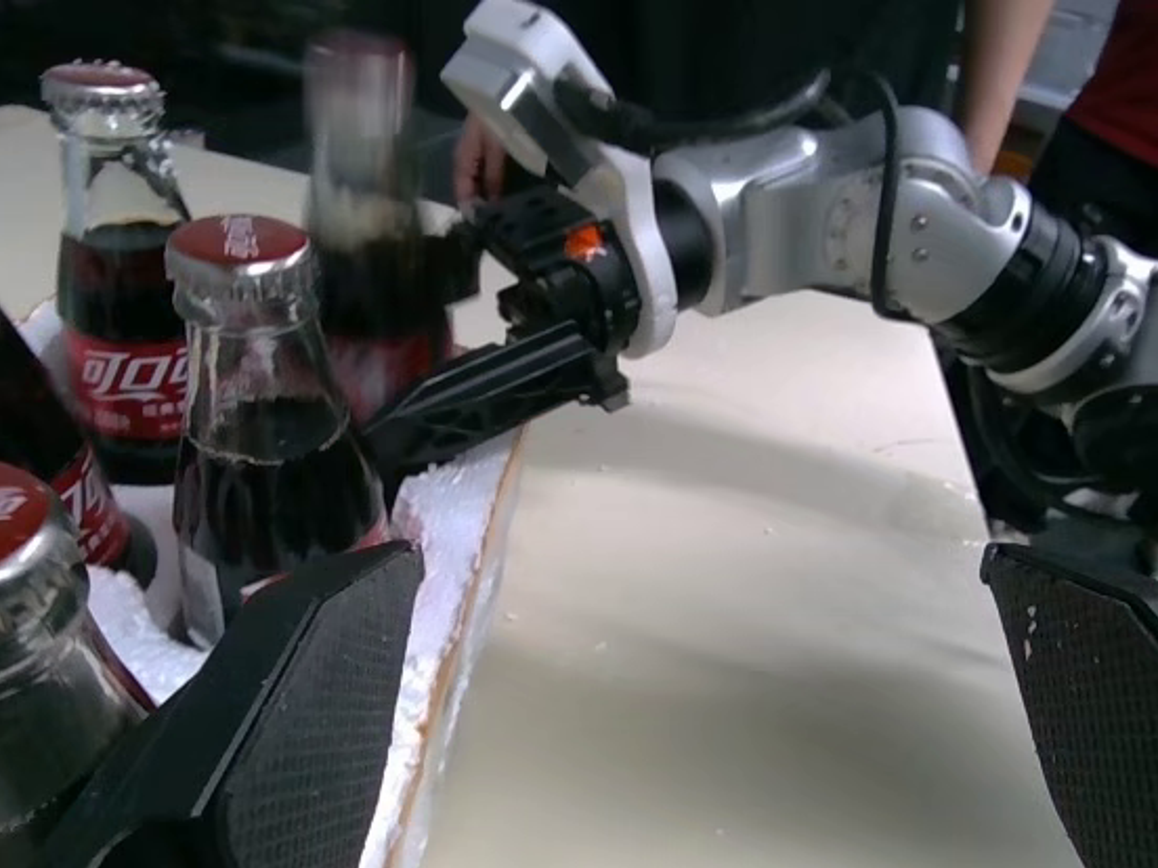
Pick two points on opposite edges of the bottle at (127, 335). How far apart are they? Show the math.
True size ≈ 12.5 cm
Edge pixels: (109, 63), (138, 483)
Size in pixels = √((138 − 109)² + (483 − 63)²) = 421 px
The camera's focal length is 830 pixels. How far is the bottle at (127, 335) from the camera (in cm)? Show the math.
Distance from the camera = focal length × true size / size in pixels = 830 × 12.5 / 421 = 24.6 cm
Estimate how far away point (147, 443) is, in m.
0.265
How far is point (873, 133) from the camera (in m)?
0.286
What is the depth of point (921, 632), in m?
0.380
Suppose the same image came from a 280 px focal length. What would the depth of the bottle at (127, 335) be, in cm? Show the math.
Distance from the camera = focal length × true size / size in pixels = 280 × 12.5 / 421 = 8.3 cm
